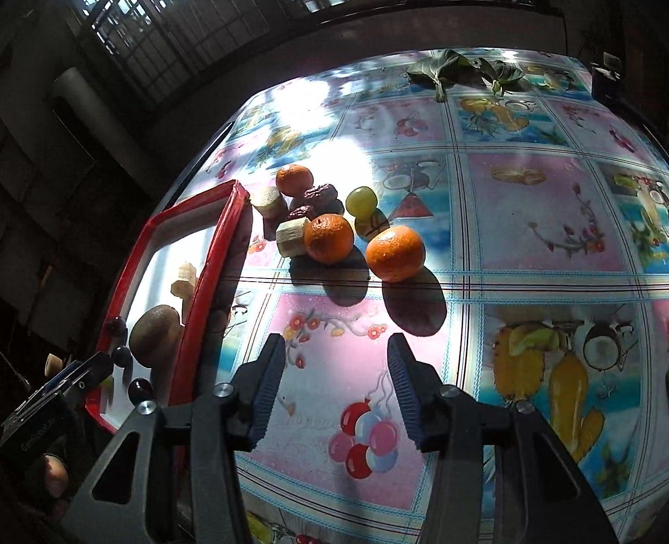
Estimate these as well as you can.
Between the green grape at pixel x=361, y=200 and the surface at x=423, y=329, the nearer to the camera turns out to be the surface at x=423, y=329.
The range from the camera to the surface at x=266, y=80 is 1.132 metres.
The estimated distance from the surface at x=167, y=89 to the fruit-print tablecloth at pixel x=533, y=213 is 2.097 metres.
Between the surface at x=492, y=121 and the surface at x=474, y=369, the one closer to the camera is the surface at x=474, y=369.
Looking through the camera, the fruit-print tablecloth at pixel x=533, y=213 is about 0.155 metres away.
